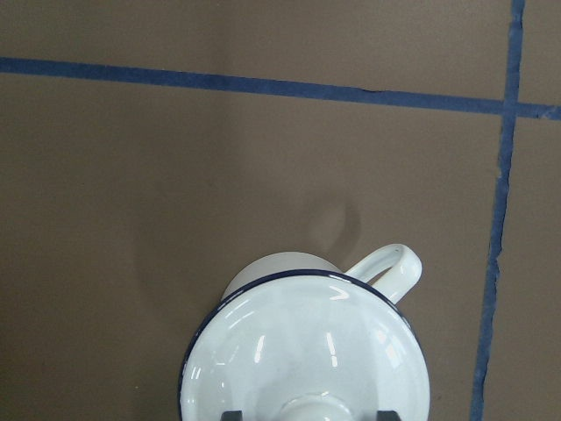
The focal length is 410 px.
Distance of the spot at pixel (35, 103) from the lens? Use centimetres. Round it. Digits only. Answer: 26
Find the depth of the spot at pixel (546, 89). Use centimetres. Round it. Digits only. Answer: 27
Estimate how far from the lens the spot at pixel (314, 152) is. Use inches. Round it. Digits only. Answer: 11
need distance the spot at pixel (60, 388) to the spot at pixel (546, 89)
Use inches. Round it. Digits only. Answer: 15
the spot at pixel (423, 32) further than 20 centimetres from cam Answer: yes
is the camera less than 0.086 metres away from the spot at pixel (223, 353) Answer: no
